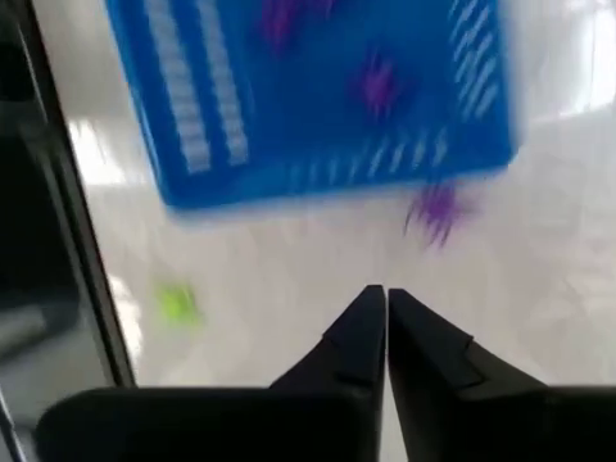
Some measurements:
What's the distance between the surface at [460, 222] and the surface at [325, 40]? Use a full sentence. The surface at [460, 222] and the surface at [325, 40] sit about 9.6 cm from each other.
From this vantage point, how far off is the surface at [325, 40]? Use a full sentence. From where the picture was taken, the surface at [325, 40] is about 17.1 cm away.
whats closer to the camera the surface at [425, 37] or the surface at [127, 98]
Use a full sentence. Depth-wise, of the surface at [425, 37] and the surface at [127, 98], the nearer is the surface at [425, 37].
